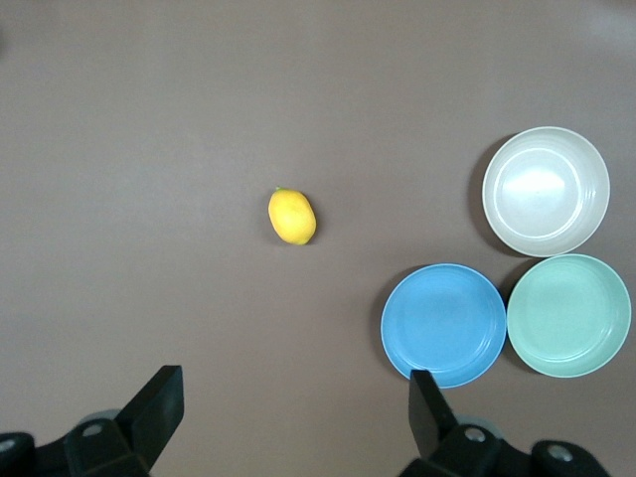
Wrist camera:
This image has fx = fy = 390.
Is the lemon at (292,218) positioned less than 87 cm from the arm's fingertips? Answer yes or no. yes
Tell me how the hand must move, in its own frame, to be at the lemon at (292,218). 3.1 cm left / 6.3 cm up / 39.1 cm forward
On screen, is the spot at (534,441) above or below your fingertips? below
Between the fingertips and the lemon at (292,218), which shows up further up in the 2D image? the lemon at (292,218)
